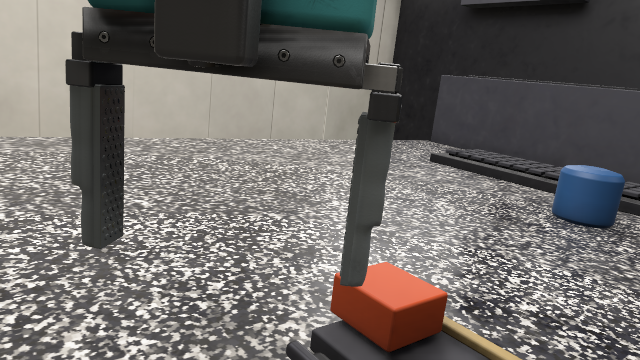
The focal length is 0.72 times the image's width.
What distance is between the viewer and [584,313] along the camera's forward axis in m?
0.392

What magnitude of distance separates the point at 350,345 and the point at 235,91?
5.765 ft

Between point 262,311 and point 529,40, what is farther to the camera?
point 529,40

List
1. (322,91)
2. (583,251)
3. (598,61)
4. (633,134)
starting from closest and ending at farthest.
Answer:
1. (583,251)
2. (633,134)
3. (598,61)
4. (322,91)

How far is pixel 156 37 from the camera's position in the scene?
15.6 cm

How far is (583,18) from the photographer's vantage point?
170.2 centimetres

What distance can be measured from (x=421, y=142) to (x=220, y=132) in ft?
2.822

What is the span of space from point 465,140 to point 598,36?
27.75 inches

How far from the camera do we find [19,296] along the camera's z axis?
1.046 ft

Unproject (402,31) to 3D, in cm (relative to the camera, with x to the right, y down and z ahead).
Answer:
(42.2, -76.0, 237.9)

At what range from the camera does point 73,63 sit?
0.196 meters

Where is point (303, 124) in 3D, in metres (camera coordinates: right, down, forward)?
(-0.078, -0.261, 2.185)

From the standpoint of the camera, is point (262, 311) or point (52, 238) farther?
point (52, 238)

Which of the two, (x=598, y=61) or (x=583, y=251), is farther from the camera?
(x=598, y=61)

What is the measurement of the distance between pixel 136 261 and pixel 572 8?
186.7cm

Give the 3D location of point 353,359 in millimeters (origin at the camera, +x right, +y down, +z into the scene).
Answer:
(19, 102, 265)

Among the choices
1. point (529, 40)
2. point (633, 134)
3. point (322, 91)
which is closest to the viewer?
point (633, 134)

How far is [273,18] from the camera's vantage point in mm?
171

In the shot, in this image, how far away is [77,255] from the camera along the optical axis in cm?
39.3

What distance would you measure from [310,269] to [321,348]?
0.136 metres

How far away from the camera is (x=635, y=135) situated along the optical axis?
1088mm

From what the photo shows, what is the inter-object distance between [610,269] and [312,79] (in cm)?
48.3

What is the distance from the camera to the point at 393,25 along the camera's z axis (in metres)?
2.385
